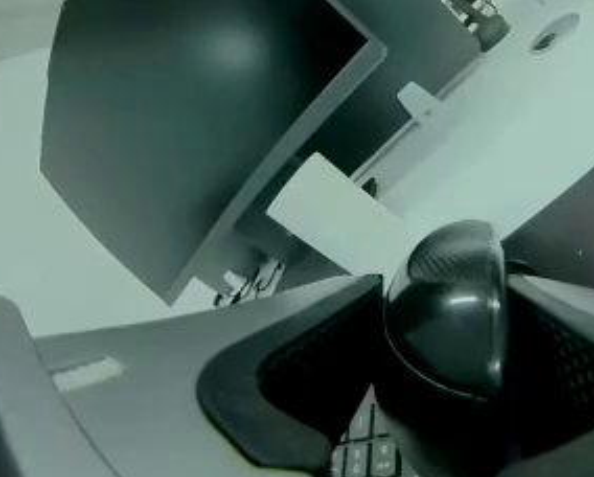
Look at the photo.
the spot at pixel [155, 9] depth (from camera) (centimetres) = 25.2
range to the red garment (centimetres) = Can't see any red garment
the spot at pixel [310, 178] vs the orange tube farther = Not visible
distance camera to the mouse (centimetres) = 9.1
